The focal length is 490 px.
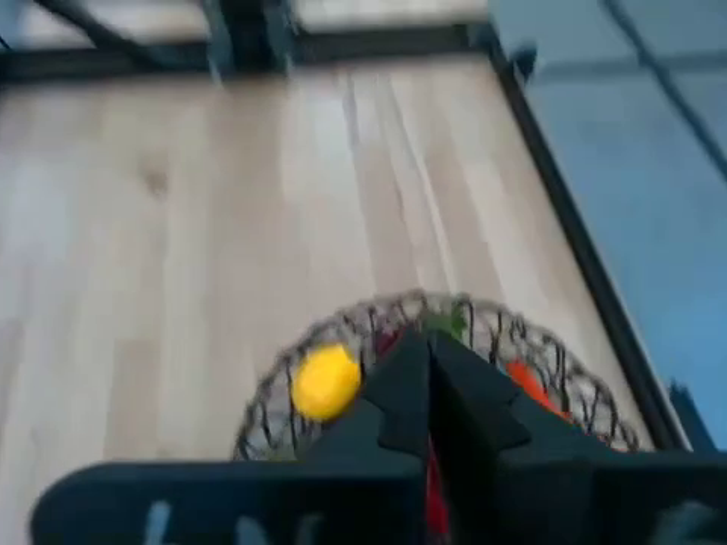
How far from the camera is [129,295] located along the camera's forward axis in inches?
21.38

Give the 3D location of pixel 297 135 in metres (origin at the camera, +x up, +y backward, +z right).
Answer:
(0.186, -0.671, -0.089)

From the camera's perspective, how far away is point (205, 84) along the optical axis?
71.5cm

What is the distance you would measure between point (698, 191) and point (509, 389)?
2012 mm

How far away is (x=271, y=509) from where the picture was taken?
3.5cm

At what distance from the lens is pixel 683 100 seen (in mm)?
1942

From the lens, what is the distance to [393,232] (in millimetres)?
596

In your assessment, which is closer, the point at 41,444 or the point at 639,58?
the point at 41,444

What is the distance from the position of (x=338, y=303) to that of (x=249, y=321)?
98mm

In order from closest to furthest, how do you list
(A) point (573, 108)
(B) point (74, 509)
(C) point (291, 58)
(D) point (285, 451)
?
1. (B) point (74, 509)
2. (D) point (285, 451)
3. (C) point (291, 58)
4. (A) point (573, 108)

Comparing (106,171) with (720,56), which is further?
(720,56)

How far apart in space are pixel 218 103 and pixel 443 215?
0.356m

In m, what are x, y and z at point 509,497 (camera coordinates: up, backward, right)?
(-0.026, -0.056, 0.017)

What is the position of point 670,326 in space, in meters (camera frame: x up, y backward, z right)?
(-0.159, -1.414, 0.905)

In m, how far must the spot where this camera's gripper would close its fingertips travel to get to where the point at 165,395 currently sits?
0.446

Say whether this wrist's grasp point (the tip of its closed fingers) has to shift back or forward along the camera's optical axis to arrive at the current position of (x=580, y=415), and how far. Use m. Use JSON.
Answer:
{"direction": "forward", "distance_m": 0.313}

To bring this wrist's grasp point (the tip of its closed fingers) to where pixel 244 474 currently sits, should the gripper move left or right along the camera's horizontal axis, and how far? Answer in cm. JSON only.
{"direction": "left", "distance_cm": 2.2}

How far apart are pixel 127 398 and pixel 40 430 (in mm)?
81

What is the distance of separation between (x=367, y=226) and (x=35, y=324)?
1.232 ft

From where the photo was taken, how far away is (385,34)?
76.4cm

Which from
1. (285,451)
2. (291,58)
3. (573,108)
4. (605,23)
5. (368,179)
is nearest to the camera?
(285,451)

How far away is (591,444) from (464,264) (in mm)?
527

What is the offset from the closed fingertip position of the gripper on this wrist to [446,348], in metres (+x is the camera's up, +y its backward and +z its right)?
(0.004, 0.016, 0.002)

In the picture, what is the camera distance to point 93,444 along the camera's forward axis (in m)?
0.465

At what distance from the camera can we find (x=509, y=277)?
57.0 centimetres

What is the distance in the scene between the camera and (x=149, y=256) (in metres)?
0.568
